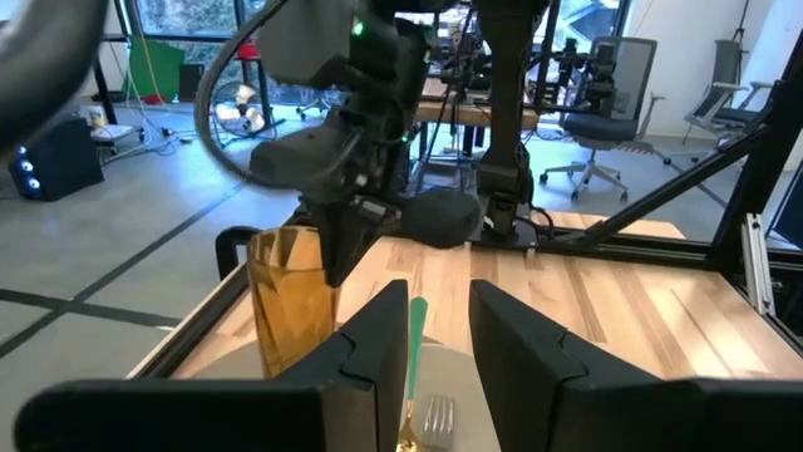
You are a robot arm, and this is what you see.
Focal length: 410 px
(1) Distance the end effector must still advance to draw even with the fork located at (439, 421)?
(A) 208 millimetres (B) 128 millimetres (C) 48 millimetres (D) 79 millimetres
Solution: A
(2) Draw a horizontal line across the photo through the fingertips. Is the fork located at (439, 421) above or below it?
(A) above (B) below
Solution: B
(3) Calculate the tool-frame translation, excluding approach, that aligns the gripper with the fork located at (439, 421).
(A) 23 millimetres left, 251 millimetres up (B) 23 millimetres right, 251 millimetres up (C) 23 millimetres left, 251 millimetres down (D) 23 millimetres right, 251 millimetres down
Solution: D
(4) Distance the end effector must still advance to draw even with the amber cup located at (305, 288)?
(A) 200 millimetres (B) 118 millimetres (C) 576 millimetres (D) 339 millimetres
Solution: A
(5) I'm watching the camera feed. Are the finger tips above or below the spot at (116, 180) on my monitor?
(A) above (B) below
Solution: B
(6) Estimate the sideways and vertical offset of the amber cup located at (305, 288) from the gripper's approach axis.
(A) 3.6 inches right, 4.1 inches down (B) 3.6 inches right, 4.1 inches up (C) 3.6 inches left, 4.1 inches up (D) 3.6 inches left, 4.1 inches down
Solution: D
